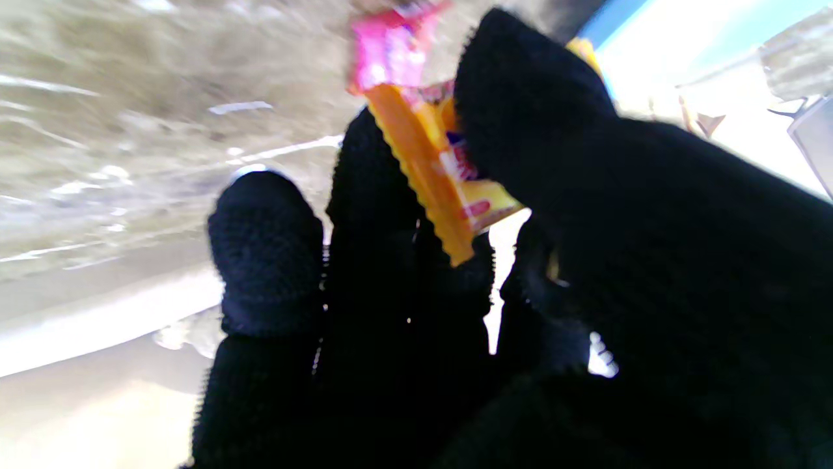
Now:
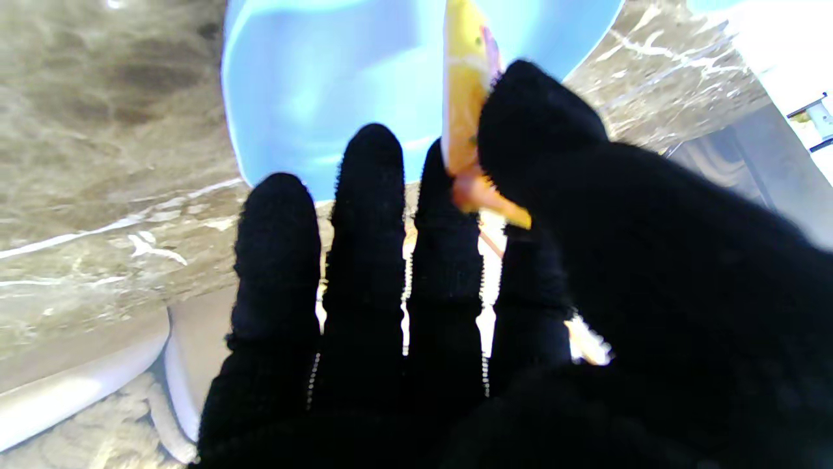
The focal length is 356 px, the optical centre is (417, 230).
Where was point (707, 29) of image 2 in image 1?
out of view
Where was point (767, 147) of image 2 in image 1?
out of view
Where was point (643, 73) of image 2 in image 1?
out of view
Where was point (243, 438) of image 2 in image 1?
on the gripper
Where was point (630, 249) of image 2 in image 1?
on the gripper
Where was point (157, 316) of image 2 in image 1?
hidden
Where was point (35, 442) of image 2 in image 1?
hidden
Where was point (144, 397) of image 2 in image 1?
hidden
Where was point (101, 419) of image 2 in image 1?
hidden
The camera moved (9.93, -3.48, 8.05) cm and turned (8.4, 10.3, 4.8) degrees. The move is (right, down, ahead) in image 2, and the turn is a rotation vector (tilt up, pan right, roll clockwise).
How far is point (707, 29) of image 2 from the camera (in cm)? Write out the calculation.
Match in image 1: out of view, so can't triangulate
Depth ≈ 21.7 cm
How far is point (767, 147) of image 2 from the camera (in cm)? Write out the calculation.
Match in image 1: out of view, so can't triangulate
Depth ≈ 81.5 cm
